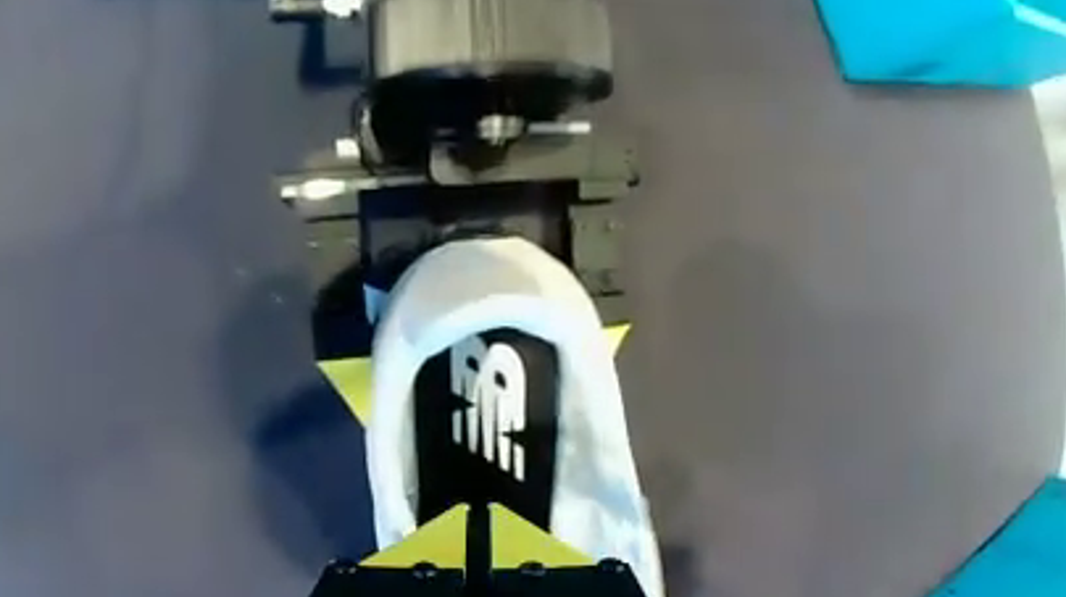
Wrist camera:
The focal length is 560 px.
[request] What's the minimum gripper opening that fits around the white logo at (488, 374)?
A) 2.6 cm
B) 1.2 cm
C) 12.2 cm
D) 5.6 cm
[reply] A)
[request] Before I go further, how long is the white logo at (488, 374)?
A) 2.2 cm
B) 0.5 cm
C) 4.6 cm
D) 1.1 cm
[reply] C)
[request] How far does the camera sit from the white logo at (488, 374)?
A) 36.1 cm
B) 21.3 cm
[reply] B)
